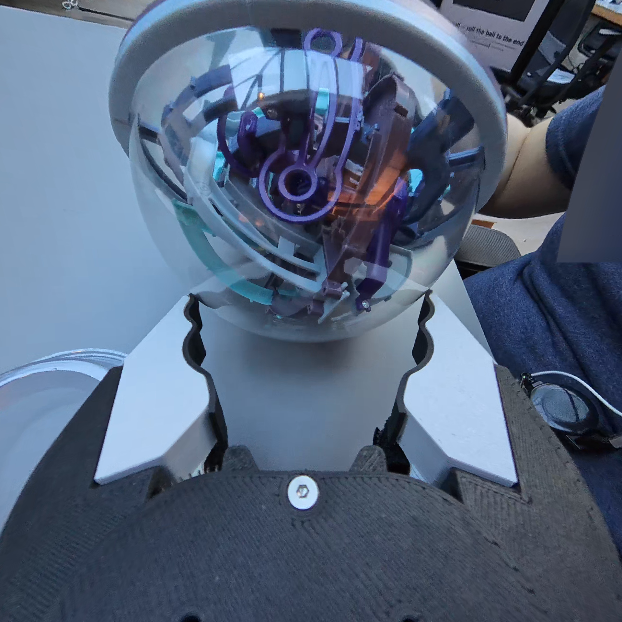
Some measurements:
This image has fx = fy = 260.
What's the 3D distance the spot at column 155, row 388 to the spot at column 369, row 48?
4.2 inches
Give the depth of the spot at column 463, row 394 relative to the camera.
2.9 inches
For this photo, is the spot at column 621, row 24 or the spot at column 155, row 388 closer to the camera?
the spot at column 155, row 388
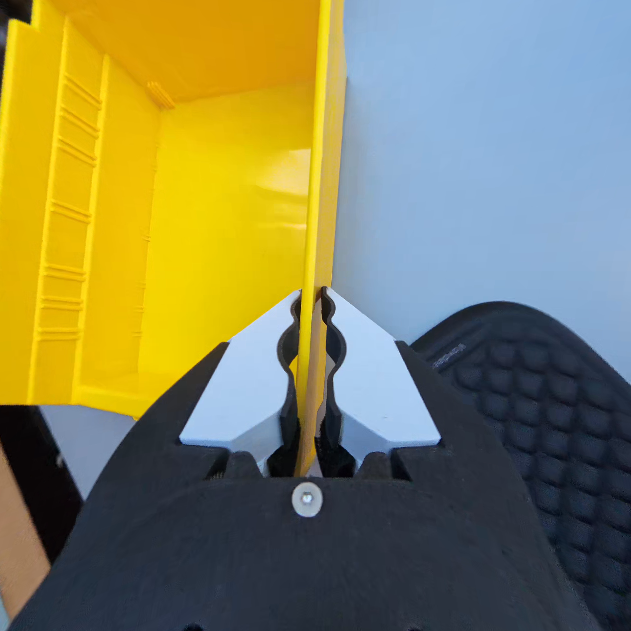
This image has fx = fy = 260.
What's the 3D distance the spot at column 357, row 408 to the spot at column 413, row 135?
8.3 inches
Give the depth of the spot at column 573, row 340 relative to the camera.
5.9 inches
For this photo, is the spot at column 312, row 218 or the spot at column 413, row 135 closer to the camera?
the spot at column 312, row 218
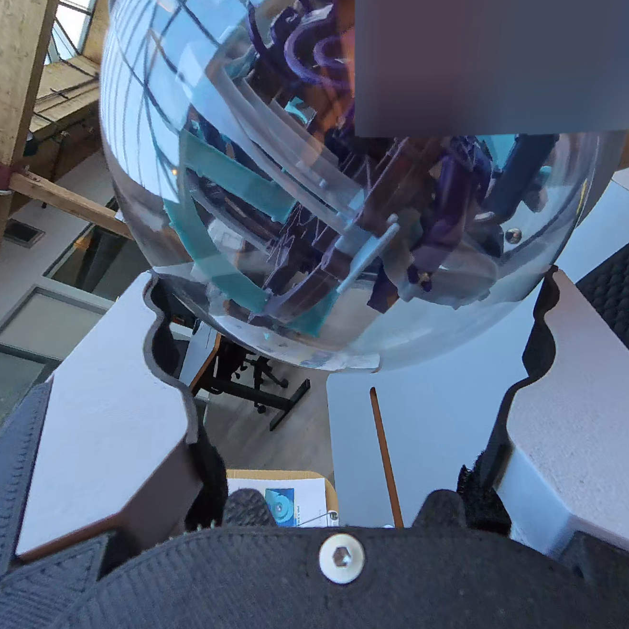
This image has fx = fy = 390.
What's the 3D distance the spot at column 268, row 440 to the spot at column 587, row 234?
115.0 inches
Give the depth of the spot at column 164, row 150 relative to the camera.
3.7 inches
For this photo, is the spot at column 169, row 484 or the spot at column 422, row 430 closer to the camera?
the spot at column 169, row 484
